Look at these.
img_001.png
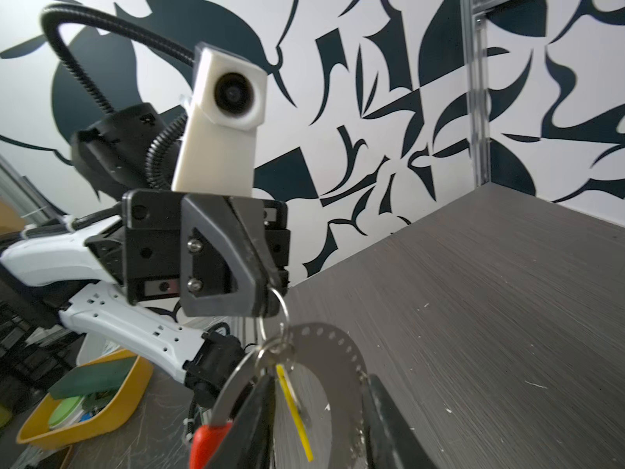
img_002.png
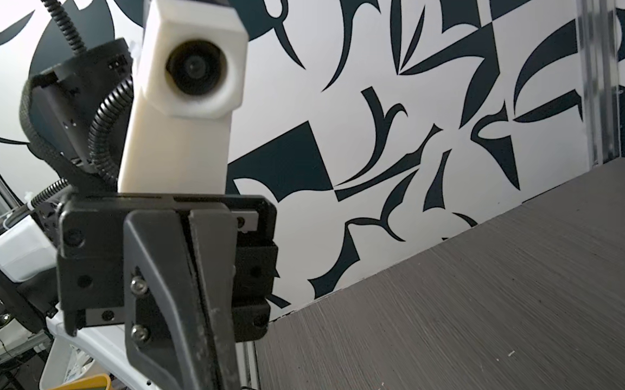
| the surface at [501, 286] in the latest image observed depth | 59.7 centimeters |
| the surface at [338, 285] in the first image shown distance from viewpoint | 63.5 centimeters |
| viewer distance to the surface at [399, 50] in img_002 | 67.4 centimeters |
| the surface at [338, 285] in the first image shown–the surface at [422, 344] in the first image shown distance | 23.9 centimeters |
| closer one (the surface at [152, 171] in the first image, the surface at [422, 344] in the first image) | the surface at [152, 171] in the first image |
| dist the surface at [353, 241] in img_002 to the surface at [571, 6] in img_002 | 50.1 centimeters |
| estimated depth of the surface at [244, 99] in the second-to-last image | 15.0 centimeters |
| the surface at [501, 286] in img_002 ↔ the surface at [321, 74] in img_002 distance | 41.6 centimeters |
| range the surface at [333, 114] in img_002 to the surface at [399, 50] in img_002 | 14.2 centimeters |
